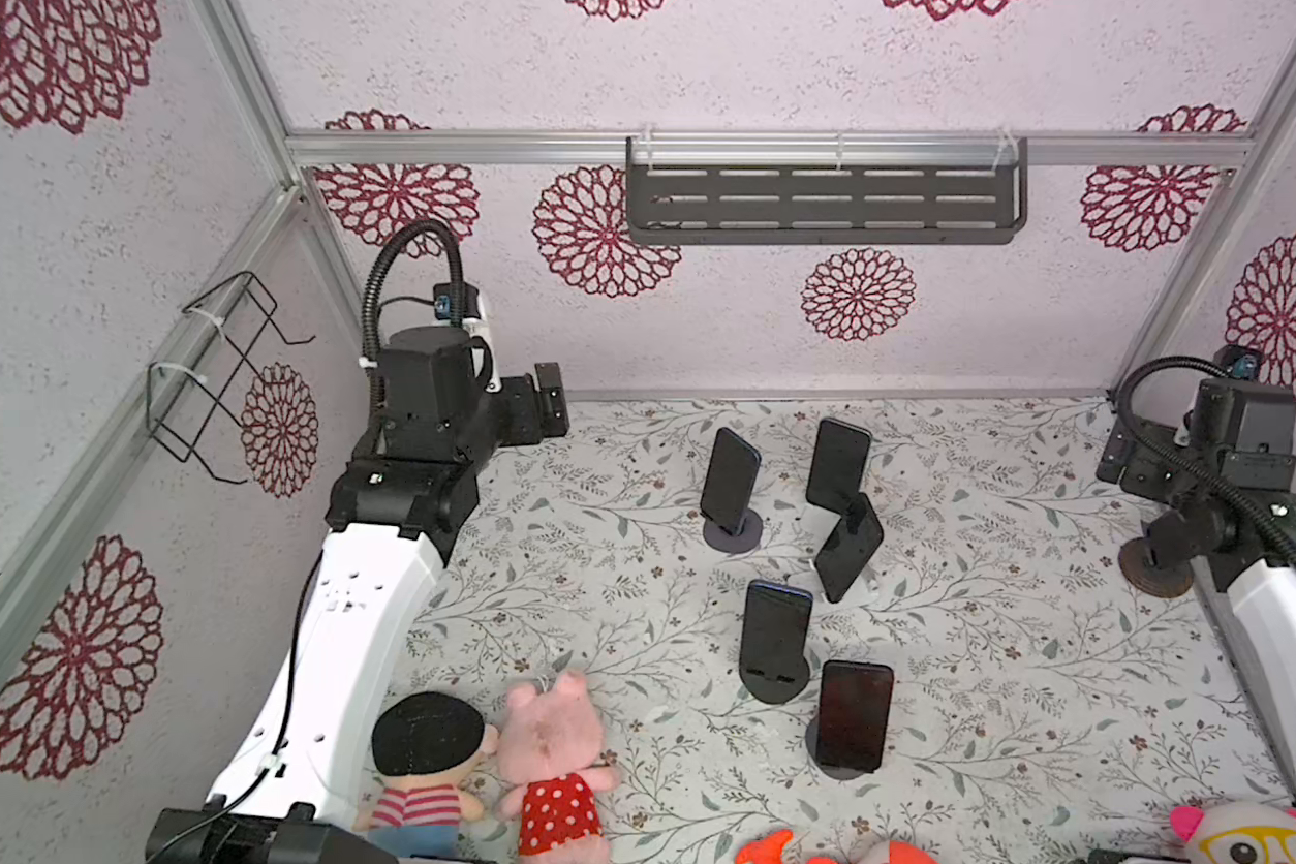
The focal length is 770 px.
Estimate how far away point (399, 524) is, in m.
0.502
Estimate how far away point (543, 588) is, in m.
1.014
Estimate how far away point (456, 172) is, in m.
0.986
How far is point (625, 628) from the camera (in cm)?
98.3
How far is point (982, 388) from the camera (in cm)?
129.9
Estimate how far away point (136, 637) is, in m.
0.739
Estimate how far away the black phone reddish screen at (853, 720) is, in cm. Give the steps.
Physical size ≈ 7.9 cm
Edge pixels: (816, 712), (890, 729)
Apparent size = sqrt((890 - 816)^2 + (729 - 712)^2) = 76 px
Distance = focal length * physical size / apparent size = 770 * 7.9 / 76 = 80.0 cm
